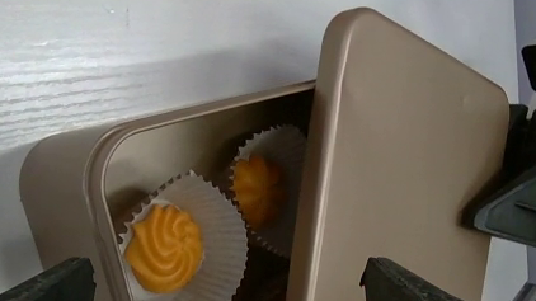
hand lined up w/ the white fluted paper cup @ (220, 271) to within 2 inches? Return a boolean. False
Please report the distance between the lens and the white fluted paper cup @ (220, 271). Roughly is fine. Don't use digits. Ten inches
